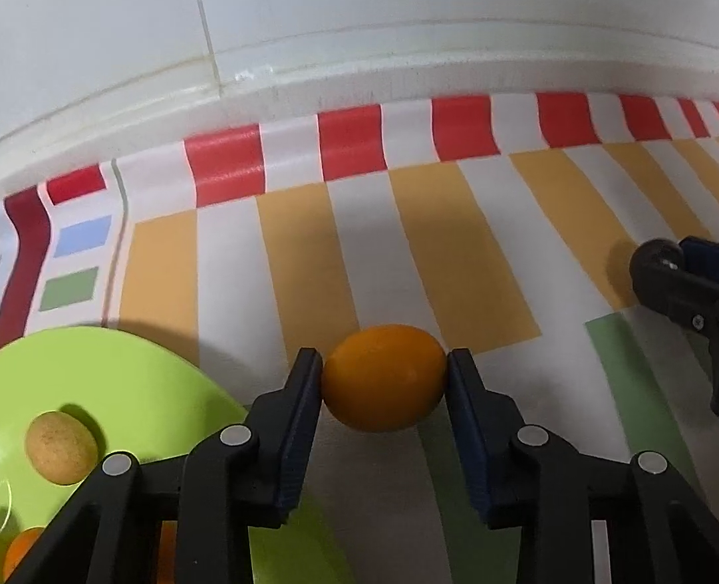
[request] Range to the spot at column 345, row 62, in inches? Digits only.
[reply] 7.7
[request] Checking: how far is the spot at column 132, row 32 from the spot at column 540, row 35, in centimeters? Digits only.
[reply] 23.6
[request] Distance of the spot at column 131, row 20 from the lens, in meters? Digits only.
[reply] 0.148
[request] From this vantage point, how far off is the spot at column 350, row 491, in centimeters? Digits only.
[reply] 12.3
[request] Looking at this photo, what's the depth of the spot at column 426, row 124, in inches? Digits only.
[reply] 8.3
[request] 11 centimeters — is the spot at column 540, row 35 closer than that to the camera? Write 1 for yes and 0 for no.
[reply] 0
